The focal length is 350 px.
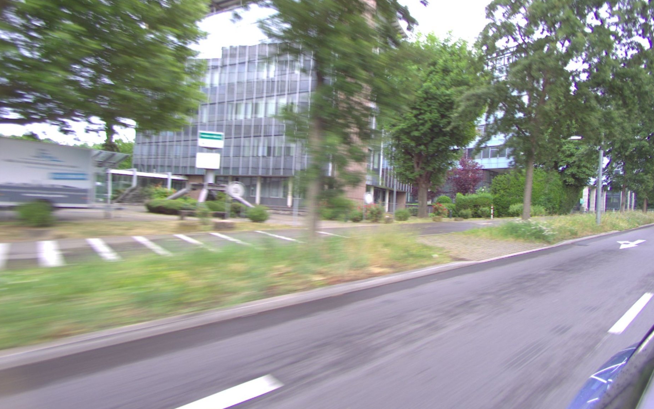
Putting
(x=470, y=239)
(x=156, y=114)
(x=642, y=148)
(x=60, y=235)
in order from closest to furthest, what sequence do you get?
(x=60, y=235) → (x=156, y=114) → (x=470, y=239) → (x=642, y=148)

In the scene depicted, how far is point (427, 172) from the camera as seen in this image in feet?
81.3

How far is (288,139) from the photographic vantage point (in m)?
8.20

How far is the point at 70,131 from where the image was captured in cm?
1446

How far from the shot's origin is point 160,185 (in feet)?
134

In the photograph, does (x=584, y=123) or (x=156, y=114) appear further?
(x=584, y=123)

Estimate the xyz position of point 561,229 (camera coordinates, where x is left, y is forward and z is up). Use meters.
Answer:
(-10.00, 15.32, -1.04)

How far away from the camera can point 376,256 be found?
301 inches

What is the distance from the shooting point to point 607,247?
12.4 meters

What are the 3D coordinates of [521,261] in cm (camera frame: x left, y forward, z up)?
(-496, 918, -140)

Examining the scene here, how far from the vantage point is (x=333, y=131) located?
22.6 feet

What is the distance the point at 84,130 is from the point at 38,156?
11.0ft

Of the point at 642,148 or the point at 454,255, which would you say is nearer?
the point at 454,255

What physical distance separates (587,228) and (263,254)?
16.3 m

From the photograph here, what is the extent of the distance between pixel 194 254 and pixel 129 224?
6.50 meters

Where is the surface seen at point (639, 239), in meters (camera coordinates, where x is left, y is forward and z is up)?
(-13.49, 15.59, -1.44)

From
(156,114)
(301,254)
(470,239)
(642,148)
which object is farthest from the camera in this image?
(642,148)

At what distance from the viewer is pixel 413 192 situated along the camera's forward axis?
49045 mm

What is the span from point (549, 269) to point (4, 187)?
15.2 m

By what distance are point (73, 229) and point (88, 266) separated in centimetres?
570

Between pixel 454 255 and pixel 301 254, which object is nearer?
pixel 301 254

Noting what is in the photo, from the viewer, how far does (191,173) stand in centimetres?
3797

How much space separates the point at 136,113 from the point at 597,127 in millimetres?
17535
